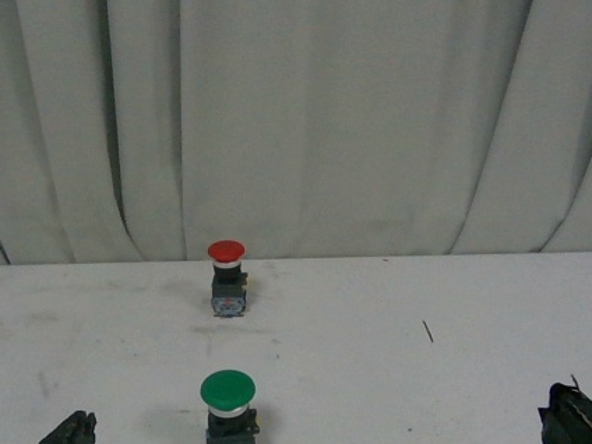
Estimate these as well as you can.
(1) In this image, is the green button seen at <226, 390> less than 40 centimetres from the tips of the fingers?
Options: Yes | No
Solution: Yes
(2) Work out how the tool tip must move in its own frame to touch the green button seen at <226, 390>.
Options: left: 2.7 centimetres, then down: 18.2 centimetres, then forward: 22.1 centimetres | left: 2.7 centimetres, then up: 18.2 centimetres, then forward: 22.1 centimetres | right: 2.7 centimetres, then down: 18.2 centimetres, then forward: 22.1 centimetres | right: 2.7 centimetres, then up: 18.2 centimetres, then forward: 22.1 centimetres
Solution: left: 2.7 centimetres, then down: 18.2 centimetres, then forward: 22.1 centimetres
